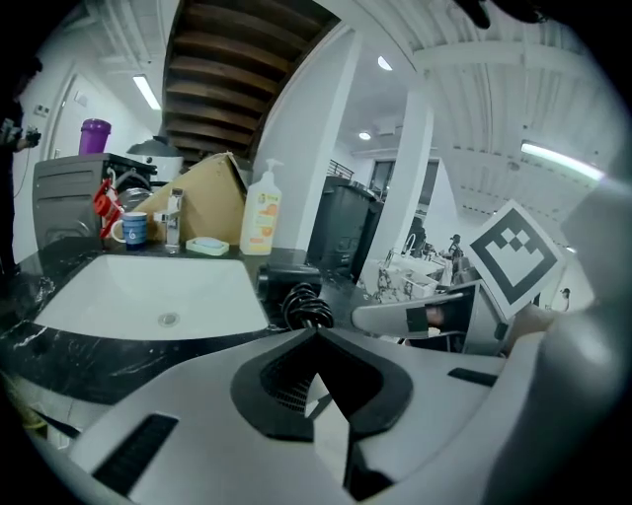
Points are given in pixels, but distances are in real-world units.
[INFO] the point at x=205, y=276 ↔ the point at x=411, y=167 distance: 161.6 centimetres.
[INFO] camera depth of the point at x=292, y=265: 27.8 centimetres.
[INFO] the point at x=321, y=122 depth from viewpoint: 77.2 centimetres.
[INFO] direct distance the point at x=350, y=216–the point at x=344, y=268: 47.9 centimetres.
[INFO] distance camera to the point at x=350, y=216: 118.9 centimetres.
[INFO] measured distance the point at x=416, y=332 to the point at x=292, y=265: 22.1 centimetres.
